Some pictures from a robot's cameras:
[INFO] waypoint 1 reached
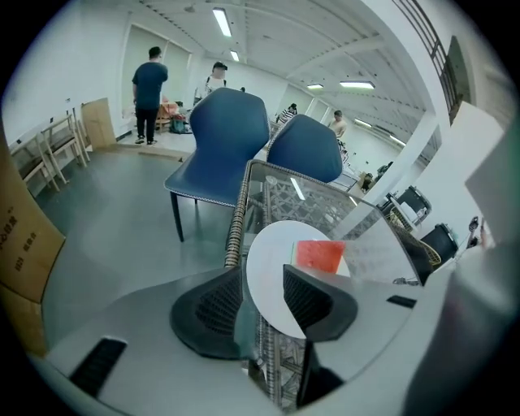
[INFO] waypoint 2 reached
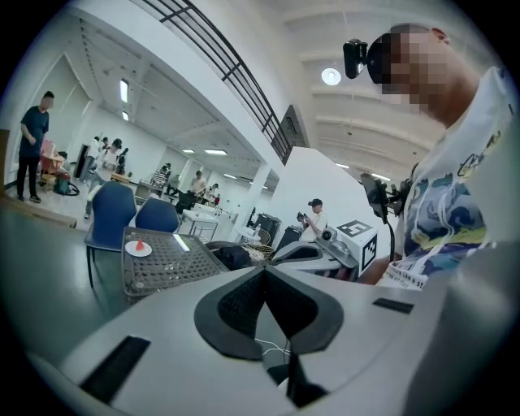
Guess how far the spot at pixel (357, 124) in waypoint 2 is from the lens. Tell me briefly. About 3821 mm from the camera.
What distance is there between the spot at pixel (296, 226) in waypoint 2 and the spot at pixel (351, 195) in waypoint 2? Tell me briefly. Around 1738 mm, point to point.
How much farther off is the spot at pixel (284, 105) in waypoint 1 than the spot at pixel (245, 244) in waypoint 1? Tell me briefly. The spot at pixel (284, 105) in waypoint 1 is 4406 mm farther back.
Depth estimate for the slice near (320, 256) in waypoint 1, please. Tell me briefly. Somewhere near 127 mm.
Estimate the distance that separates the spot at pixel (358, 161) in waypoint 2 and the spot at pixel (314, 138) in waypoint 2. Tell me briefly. I get 2884 mm.
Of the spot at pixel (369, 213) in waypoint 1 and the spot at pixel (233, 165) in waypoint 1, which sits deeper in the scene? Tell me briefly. The spot at pixel (233, 165) in waypoint 1 is the farther one.
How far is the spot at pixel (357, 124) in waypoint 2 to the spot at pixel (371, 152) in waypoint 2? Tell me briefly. About 1777 mm.
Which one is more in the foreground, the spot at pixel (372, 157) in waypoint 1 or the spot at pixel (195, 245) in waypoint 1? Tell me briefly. The spot at pixel (195, 245) in waypoint 1 is closer to the camera.
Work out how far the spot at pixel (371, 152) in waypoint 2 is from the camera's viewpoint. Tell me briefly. 4601 mm.
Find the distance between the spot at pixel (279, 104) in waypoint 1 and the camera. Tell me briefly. Roughly 4475 mm from the viewpoint.
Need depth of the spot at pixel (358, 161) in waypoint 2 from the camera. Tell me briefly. Looks like 5534 mm.
